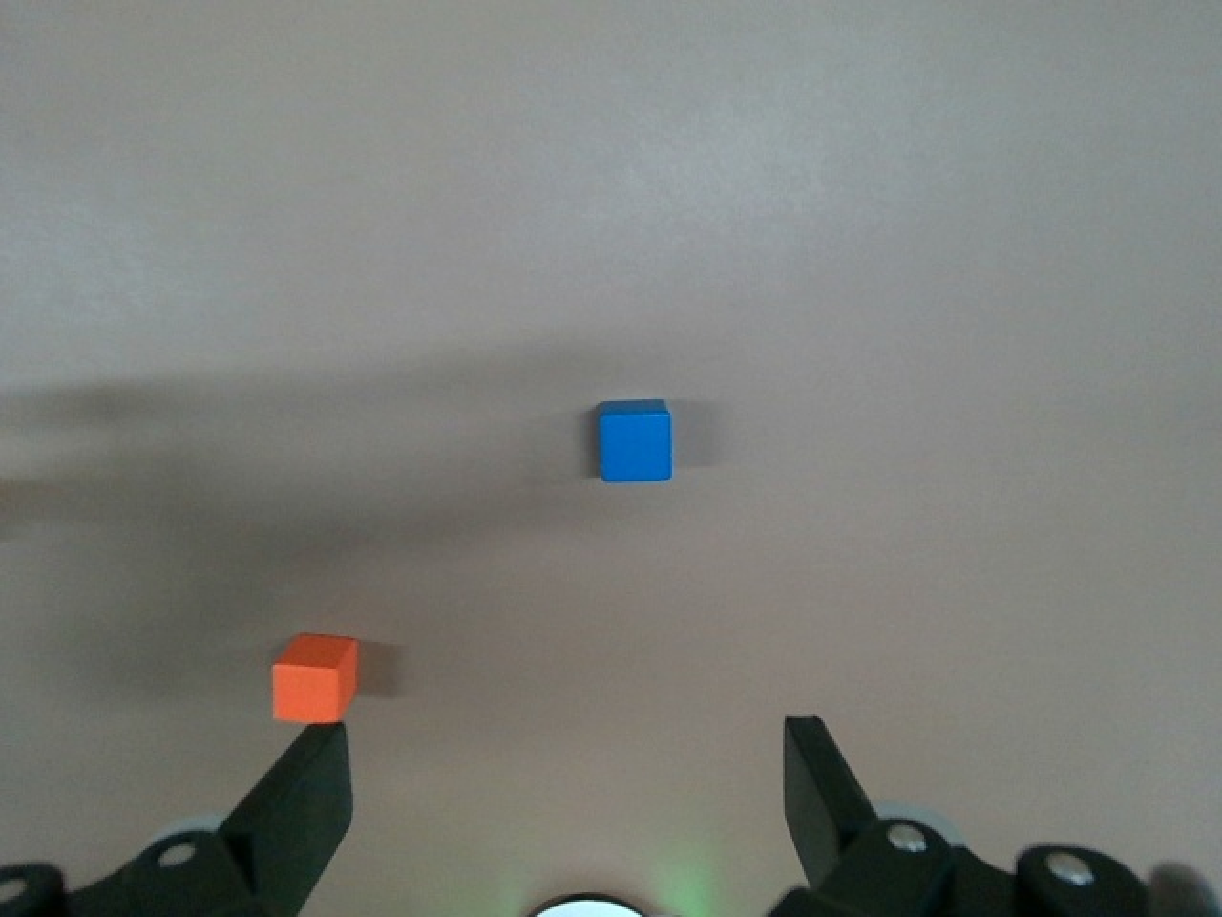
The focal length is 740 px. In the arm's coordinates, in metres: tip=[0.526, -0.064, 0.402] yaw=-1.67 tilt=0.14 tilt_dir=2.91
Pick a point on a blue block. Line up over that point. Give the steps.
Blue block: pixel (634, 428)
Going straight down, the gripper lands at: (604, 413)
Offset right in the image ≈ 0.021 m
Offset up in the image ≈ -0.009 m
Image right, in the arm's axes = (cos(yaw), sin(yaw)) = (cos(-1.67), sin(-1.67)) = (-0.099, -0.995)
Image up, in the arm's axes = (-sin(yaw), cos(yaw)) = (0.995, -0.099)
Move = offset right * image right + offset up * image up = 0.021 * (-0.099, -0.995) + (-0.009) * (0.995, -0.099) = (-0.011, -0.020) m
New position = tip + move = (0.526, -0.064) + (-0.011, -0.020) = (0.515, -0.084) m
Distance to move = sqrt((-0.011)^2 + (-0.020)^2) = 0.023 m
Lined up already (within 0.02 m)? 0.023 >= 0.02, so no
